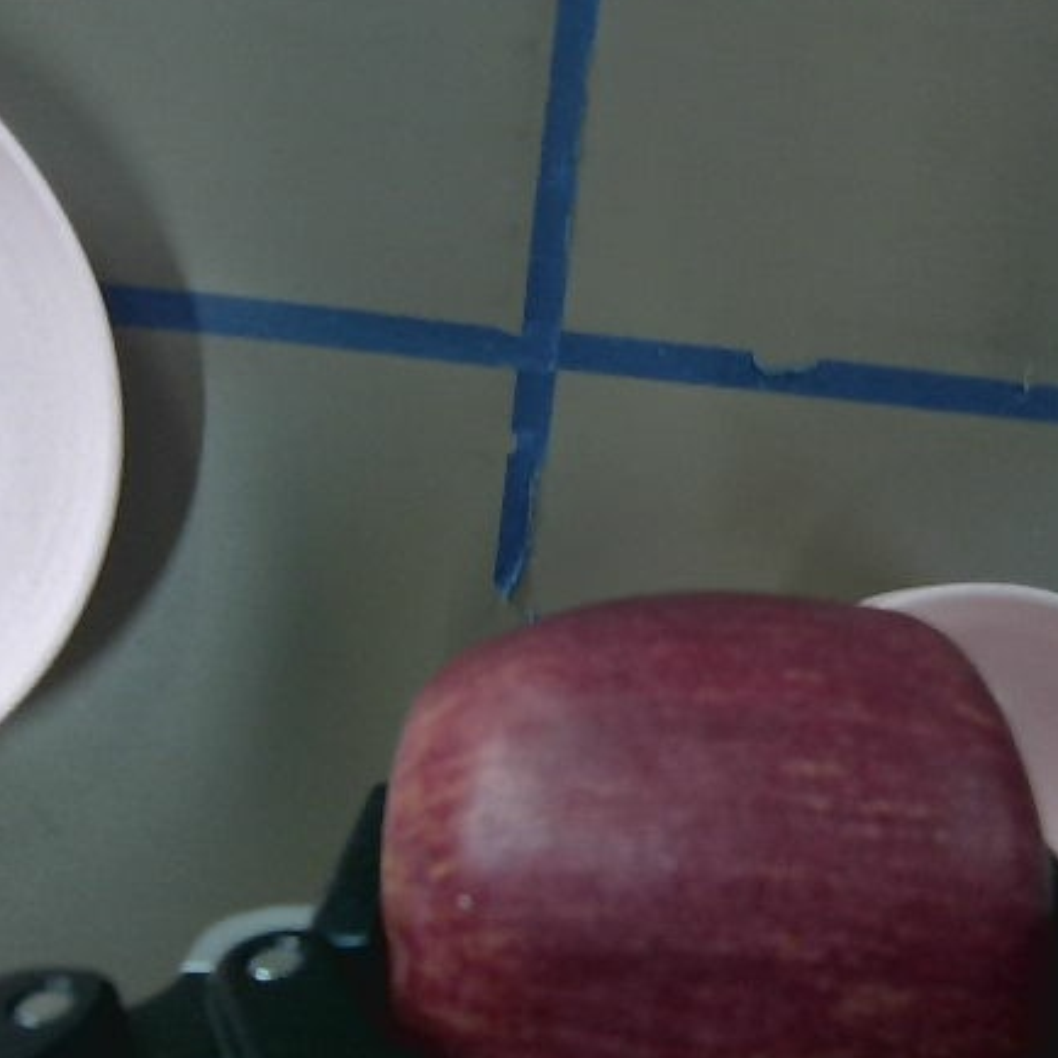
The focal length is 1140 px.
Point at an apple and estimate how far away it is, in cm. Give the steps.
Position in the image: (717, 873)
Edge pixels: (383, 875), (1049, 875)
Span in the image = 1049 - 383 = 666 px
Physical span ≈ 6.8 cm
Depth = focal length * physical span / span in the image = 1140 * 6.8 / 666 = 11.6 cm
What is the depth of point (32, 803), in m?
0.290
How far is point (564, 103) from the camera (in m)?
0.275
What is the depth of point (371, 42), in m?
0.269
